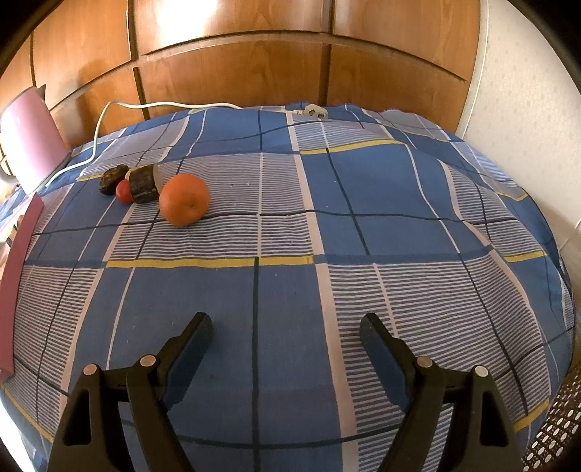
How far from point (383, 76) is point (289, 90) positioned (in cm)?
20.4

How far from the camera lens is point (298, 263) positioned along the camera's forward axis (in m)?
0.143

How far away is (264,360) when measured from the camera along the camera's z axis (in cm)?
10.2

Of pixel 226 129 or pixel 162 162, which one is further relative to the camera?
pixel 226 129

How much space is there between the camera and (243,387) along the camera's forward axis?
9.3cm

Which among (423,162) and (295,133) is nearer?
(423,162)

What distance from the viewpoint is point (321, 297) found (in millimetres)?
127

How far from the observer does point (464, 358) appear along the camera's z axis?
96 mm

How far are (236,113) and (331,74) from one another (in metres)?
0.228

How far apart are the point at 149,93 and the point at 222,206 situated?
0.405 m

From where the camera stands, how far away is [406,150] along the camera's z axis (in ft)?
0.677

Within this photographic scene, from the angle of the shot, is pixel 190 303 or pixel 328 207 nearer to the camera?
pixel 190 303

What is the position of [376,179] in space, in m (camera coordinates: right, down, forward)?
(0.094, -0.077, 0.210)

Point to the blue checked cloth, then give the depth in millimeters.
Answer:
(327, 236), 158 millimeters

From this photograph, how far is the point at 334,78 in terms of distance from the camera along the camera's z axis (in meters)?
0.338

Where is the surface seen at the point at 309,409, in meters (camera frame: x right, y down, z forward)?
(0.011, 0.073, 0.085)

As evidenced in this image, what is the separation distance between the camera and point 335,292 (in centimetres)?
12.9

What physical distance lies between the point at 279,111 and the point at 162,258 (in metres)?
0.326
